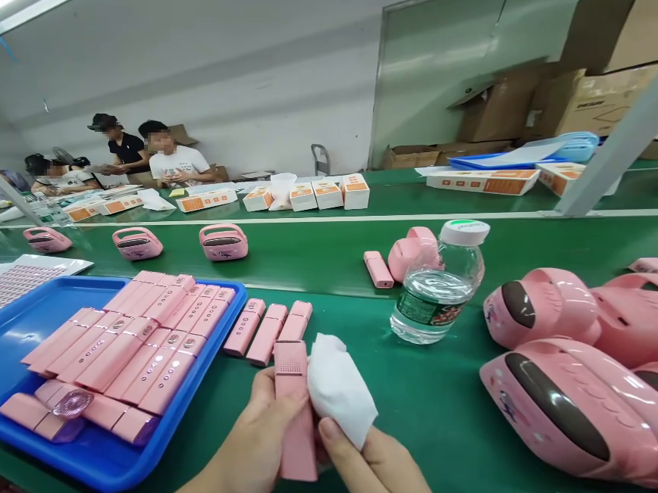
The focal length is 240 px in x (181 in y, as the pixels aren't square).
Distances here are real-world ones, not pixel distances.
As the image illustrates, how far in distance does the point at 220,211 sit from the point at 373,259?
2.593 feet

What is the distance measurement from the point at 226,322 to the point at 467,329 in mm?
351

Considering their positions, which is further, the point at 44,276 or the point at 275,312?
the point at 44,276

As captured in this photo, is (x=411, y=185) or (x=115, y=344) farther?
(x=411, y=185)

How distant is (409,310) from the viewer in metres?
0.331

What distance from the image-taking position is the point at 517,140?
2.591 meters

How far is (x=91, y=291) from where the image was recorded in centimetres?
45.2

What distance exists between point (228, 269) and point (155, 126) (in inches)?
62.77

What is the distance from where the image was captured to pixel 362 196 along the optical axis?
85.4cm

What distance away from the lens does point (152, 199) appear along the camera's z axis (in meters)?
1.006

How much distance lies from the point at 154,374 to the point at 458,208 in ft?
3.906

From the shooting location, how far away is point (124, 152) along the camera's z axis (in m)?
1.737

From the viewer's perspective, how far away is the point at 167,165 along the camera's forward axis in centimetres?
151.0

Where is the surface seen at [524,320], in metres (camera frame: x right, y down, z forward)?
(0.213, 0.115, 0.349)

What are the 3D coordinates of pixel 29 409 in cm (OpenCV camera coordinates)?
(-35.4, 26.5, 18.2)

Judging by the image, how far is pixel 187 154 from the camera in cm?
156.0

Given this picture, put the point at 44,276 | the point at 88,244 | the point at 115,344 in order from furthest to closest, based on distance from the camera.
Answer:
1. the point at 88,244
2. the point at 44,276
3. the point at 115,344

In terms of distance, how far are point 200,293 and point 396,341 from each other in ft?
1.065

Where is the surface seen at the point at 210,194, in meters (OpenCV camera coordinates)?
(-0.521, -0.317, 0.976)

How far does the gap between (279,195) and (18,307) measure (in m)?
0.892

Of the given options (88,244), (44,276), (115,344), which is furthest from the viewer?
(88,244)

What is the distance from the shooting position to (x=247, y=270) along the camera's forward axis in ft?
1.964
